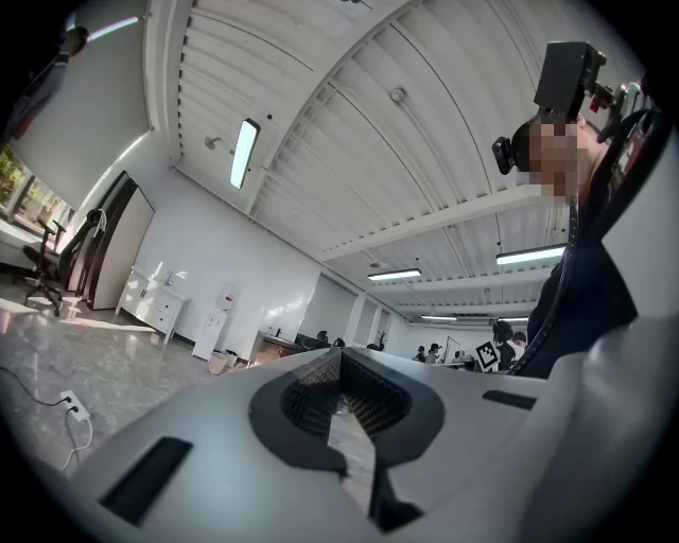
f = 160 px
How far into the scene is the spot at pixel <360, 327>, counting from the camera? In m, please.
Answer: It's 4.9 metres away.
How far off is the spot at pixel <243, 247> from whoever took this picture? In m, please.
Answer: Its depth is about 3.1 metres.
Does the spot at pixel <251, 356> fall at a range of less than 2 metres from the camera?
Answer: Nope.
Looking at this photo, what's the depth of the spot at pixel <206, 319>? In m, please.
Answer: 2.1 metres or so.
Is the spot at pixel <421, 331> nearer the camera than the spot at pixel <230, 195>, or is it the reverse?
Answer: The spot at pixel <230, 195> is closer to the camera.
